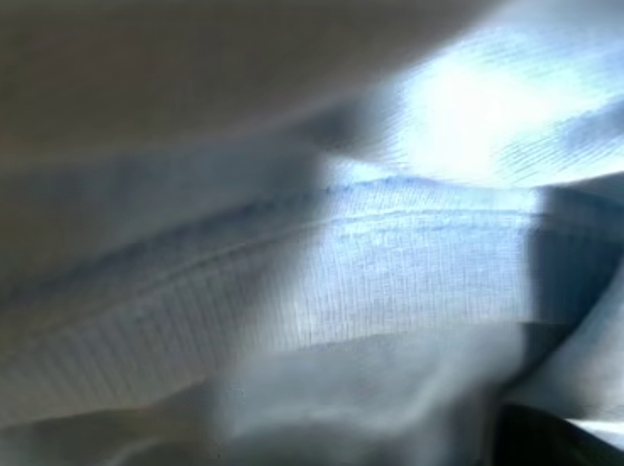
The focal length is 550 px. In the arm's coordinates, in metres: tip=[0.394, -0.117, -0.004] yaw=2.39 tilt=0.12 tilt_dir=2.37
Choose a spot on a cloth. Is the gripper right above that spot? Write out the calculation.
Cloth: at (198, 198)
Going straight down, the gripper lands at: (241, 418)
Gap right in the picture ≈ -0.006 m
Gap up in the picture ≈ 0.041 m
Picture right, in the arm's axes = (cos(yaw), sin(yaw)) = (cos(2.39), sin(2.39)) = (-0.731, 0.683)
Picture up, in the arm's axes = (-sin(yaw), cos(yaw)) = (-0.683, -0.731)
Move = gap right × picture right + gap up × picture up = -0.006 × (-0.731, 0.683) + 0.041 × (-0.683, -0.731) = (-0.024, -0.034) m
Goal = tip + move = (0.394, -0.117) + (-0.024, -0.034) = (0.370, -0.151) m
Length of the move = √((-0.024)² + (-0.034)²) = 0.042 m
Lined up (within 0.02 m)? 0.042 ≥ 0.02, so no
